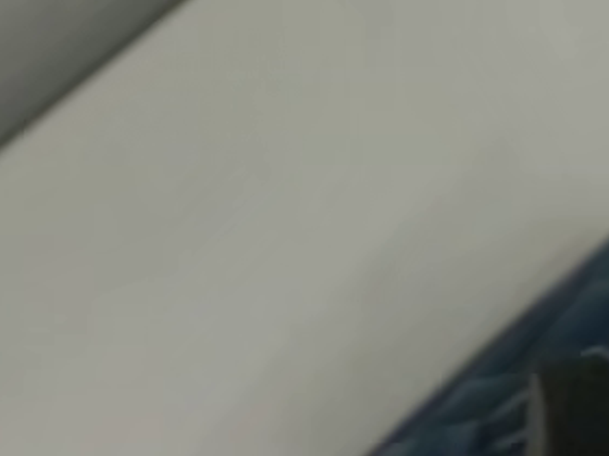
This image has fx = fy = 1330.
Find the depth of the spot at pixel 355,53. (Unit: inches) 22.7 inches
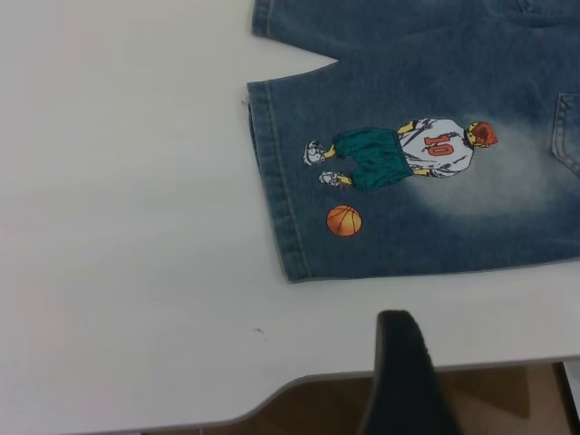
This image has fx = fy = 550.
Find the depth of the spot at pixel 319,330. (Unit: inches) 15.6 inches
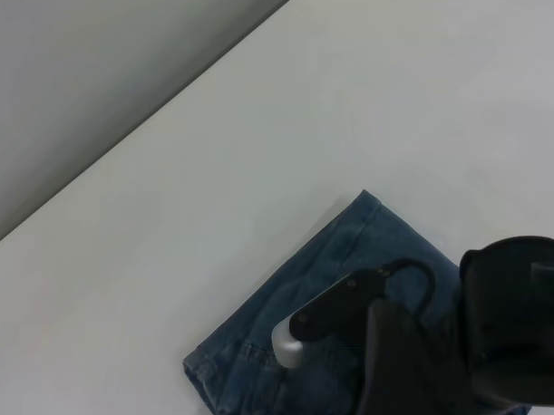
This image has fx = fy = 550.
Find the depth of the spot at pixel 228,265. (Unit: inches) 18.3 inches
